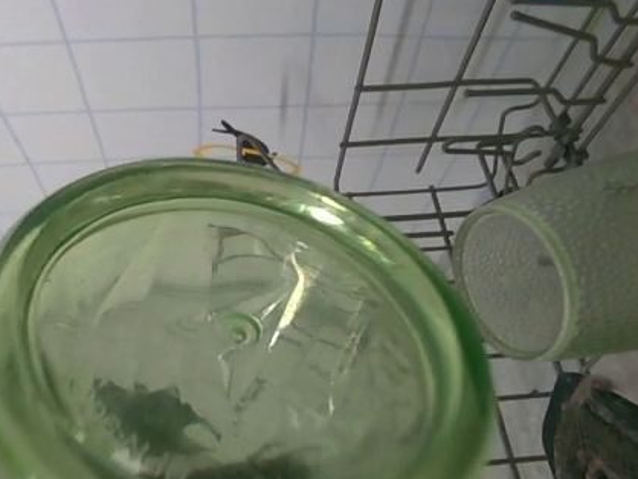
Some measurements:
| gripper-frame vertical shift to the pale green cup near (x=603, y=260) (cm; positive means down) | 3 |
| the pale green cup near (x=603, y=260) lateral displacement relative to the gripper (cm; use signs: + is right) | 11 |
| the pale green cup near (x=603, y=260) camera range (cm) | 19 |
